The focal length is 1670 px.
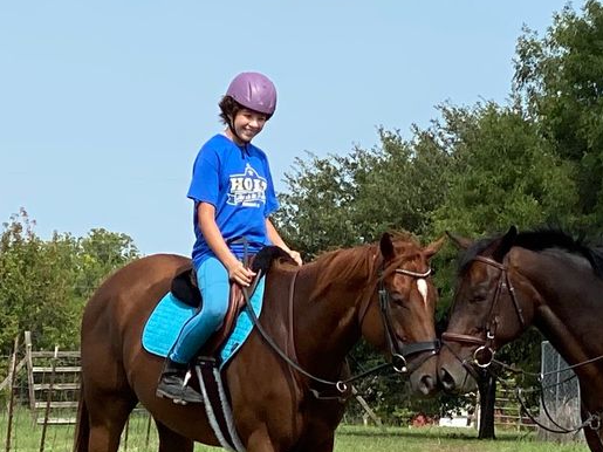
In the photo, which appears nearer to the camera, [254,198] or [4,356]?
[254,198]

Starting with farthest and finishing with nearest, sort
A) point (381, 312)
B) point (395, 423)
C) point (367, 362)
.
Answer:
point (395, 423) → point (367, 362) → point (381, 312)

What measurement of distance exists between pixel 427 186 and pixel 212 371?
5452 cm

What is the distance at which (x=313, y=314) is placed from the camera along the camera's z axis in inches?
363

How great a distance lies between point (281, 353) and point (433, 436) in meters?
41.0

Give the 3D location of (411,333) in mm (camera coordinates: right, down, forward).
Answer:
(553, 539, 8402)

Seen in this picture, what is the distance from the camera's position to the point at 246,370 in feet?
30.4

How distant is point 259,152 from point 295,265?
2.26 feet

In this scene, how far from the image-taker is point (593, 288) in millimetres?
8779

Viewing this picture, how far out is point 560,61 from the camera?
1840 inches

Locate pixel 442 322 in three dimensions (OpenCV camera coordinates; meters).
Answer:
(0.73, 0.50, 8.63)

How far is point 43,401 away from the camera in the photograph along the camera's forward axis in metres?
48.5

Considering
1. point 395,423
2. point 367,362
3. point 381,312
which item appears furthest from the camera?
point 395,423

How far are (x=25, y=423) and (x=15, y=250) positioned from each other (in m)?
38.8

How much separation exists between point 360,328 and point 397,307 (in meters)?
0.64

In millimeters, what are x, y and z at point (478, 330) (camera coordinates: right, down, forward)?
(892, 527, 8403)

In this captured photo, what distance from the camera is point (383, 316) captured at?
8.64 meters

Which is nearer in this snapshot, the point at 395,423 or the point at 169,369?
the point at 169,369

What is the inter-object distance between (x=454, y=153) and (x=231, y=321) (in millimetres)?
55758

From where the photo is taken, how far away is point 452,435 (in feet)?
172

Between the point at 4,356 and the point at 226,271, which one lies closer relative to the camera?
the point at 226,271

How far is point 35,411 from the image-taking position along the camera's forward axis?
40.6m

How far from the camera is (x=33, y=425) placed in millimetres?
39780
